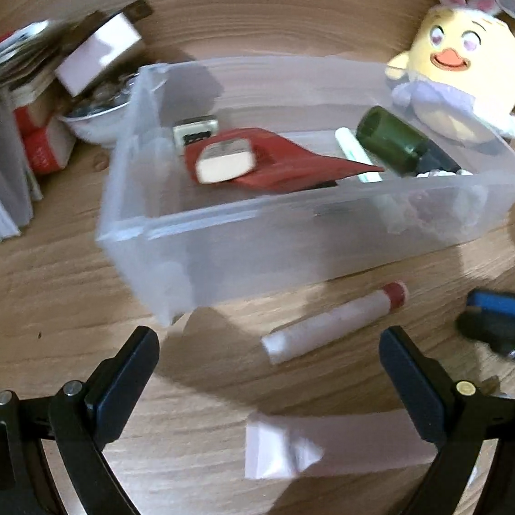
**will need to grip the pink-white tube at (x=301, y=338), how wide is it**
Approximately 0.014 m.

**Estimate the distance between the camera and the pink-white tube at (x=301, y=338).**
Approximately 0.124 m.

